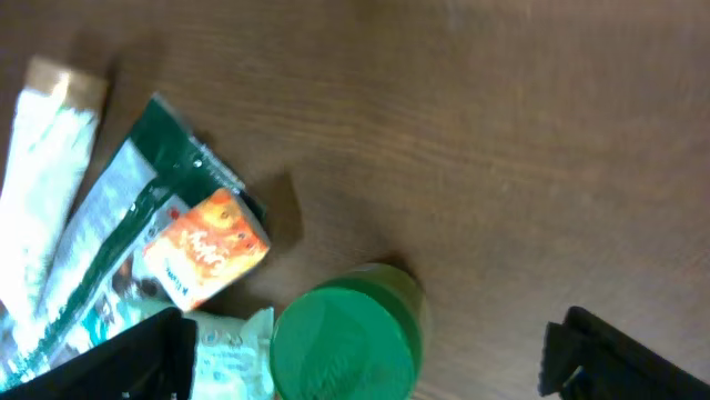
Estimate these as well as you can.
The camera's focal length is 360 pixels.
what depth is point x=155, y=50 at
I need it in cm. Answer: 29.8 centimetres
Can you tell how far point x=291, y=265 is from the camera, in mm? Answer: 254 millimetres
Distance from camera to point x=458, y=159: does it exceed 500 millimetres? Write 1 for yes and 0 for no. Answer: 0
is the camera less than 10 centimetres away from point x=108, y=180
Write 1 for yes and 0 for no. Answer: 0
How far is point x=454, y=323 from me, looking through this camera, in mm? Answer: 221 millimetres
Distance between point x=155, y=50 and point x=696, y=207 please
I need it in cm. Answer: 38.5 centimetres
